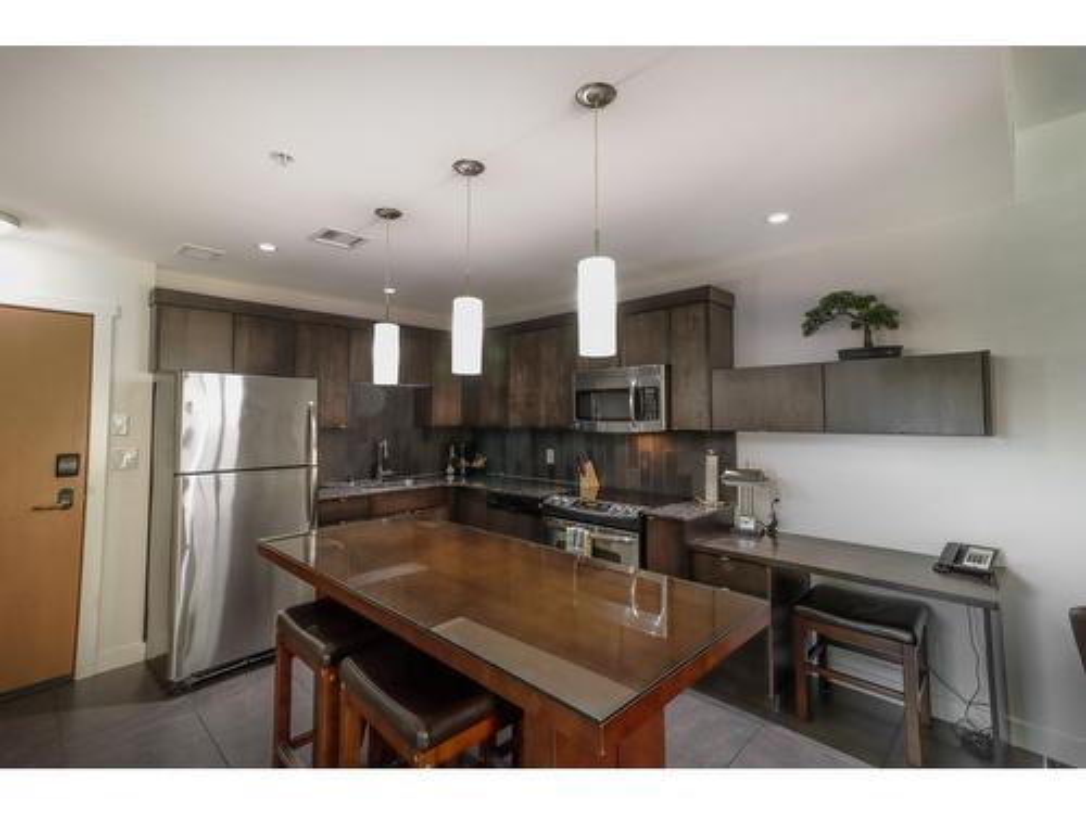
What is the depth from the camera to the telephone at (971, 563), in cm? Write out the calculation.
Edge pixels: (938, 557), (997, 566)
Real size across the view ~ 27.4 cm
Size in pixels = sqrt((997 - 938)**2 + (566 - 557)**2) = 60 px
Focal length ~ 490 px
Depth = focal length * real size / size in pixels = 490 * 27.4 / 60 = 223.8 cm
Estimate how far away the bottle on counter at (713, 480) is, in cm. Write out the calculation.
Edge pixels: (712, 449), (712, 505)
Real size across the view ~ 36.5 cm
Size in pixels = 505 - 449 = 56 px
Depth = focal length * real size / size in pixels = 490 * 36.5 / 56 = 319.4 cm
